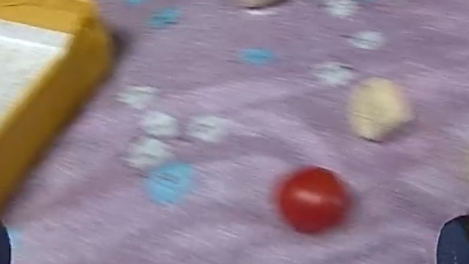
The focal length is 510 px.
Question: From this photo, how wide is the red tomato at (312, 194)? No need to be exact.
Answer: 1 inch

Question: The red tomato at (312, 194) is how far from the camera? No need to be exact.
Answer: 8 inches

